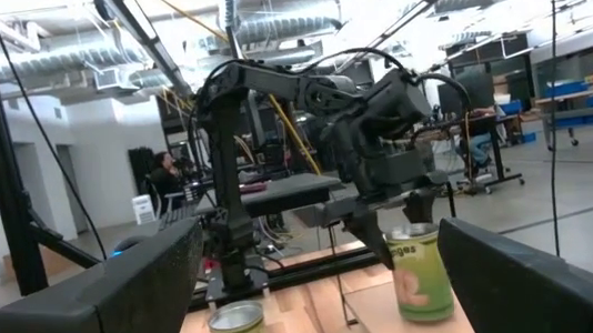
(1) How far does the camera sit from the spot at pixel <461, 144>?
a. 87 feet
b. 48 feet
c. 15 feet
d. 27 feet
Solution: c
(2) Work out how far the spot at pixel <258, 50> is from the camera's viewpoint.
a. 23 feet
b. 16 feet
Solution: b
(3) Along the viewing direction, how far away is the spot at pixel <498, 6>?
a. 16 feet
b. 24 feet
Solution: a
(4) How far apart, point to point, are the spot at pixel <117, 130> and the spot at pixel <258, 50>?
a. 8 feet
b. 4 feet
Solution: a
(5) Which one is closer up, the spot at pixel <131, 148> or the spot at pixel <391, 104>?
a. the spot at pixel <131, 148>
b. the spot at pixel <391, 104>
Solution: b
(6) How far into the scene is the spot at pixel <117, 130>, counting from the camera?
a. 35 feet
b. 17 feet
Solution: b
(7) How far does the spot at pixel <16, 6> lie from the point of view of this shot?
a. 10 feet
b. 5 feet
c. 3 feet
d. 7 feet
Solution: a
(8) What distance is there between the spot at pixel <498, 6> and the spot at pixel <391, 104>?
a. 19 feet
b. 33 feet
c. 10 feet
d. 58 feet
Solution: a
